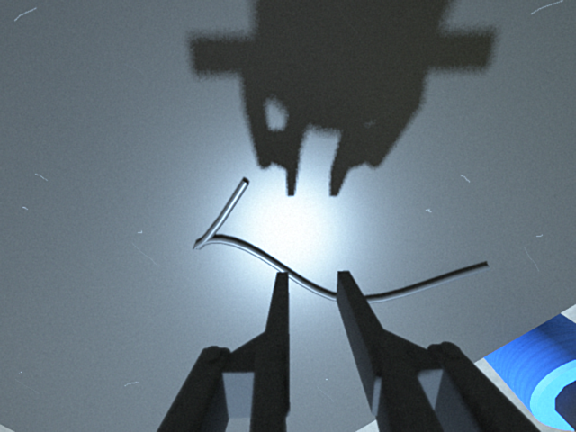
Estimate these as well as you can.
Q1. From this vantage point, how far off is the spot at (66,324)? Round it. Reply in plain English.
A1. I'd estimate 8 inches.

Q2. The spot at (147,211): less than 4 inches from camera?
A2. No

Q3. Which is further into the scene, the spot at (199,40) or the spot at (543,286)? Reply in plain English.
A3. That would be the spot at (543,286).

Q4. Looking at this photo, what's the depth of the spot at (75,117)? Round it. Reply in plain English.
A4. Roughly 6 inches.

Q5. Which is more close to camera, the spot at (48,217) or the spot at (32,2)? Reply in plain English.
A5. Closer: the spot at (32,2)

Q6. Estimate the distance that separates the spot at (32,2) and the spot at (147,211). Round it. Reply in plain English.
A6. About 5 inches.

